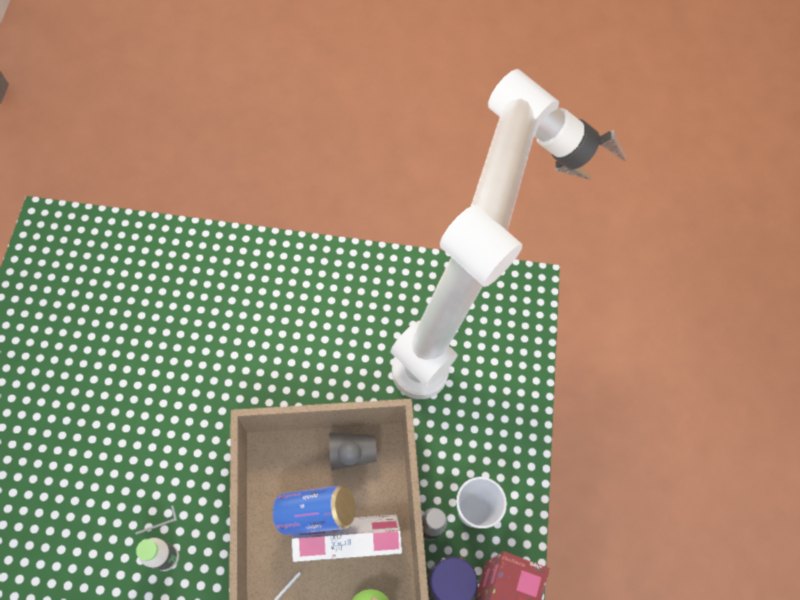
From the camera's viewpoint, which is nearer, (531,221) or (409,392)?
(409,392)

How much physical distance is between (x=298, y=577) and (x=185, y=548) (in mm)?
198

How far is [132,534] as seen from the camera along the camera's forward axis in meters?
1.32

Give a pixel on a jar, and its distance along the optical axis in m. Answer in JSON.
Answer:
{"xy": [452, 580], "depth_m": 1.202}

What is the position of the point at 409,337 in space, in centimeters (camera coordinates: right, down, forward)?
(1.6, 6.4, 132.8)

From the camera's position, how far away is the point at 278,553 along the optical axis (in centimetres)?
132.0

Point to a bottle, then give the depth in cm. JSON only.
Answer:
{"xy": [157, 554], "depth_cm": 120.8}

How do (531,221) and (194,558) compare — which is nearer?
(194,558)

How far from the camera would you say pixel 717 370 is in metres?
2.22

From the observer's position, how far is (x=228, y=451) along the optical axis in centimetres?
138.6

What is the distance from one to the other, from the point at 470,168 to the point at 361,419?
127.7 centimetres

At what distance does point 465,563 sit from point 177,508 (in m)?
0.50

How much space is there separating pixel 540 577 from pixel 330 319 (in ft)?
2.00

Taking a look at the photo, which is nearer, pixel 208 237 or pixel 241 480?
pixel 241 480

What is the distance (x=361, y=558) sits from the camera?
1322mm

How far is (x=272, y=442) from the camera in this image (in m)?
1.39

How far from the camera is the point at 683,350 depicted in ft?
7.36

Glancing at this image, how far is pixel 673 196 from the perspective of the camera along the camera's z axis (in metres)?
2.44

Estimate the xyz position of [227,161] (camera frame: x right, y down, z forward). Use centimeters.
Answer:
(-53.4, -42.8, 242.0)
